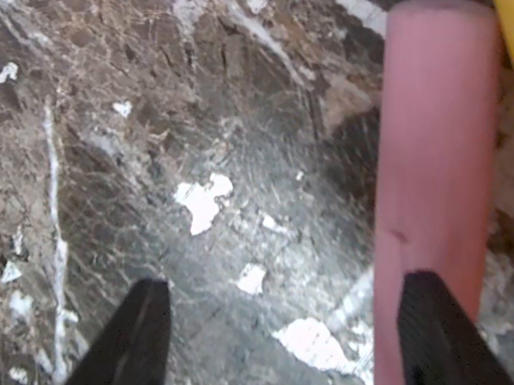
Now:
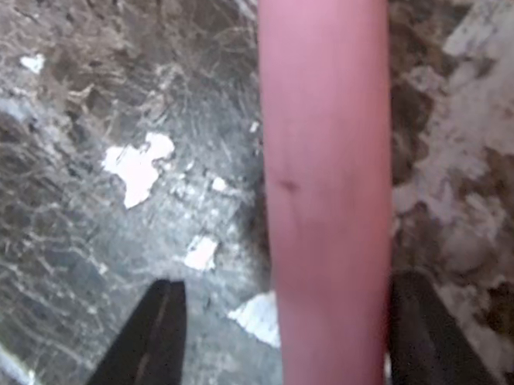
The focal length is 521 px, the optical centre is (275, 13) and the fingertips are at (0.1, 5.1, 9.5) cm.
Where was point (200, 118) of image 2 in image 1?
[255, 164]
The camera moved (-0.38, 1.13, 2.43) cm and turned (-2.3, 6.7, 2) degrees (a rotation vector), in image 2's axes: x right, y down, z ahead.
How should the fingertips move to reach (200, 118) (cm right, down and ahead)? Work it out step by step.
Match in image 1: (255, 164)
Lens distortion: small, but non-square pixels can throw off triangulation
Estimated depth ≈ 12.1 cm
Right of the camera = (x − centre x) × depth ÷ focal length = (200 − 275) × 12.1 ÷ 521 = -1.7 cm
Down from the camera = (y − centre y) × depth ÷ focal length = (118 − 13) × 12.1 ÷ 521 = 2.4 cm
From the fingertips = (right, down, depth) − fingertips = (-1.7, 2.4, 12.1) − (0.1, 5.1, 9.5) = (-1.8, -2.7, 2.6) cm
Between the fingers? no
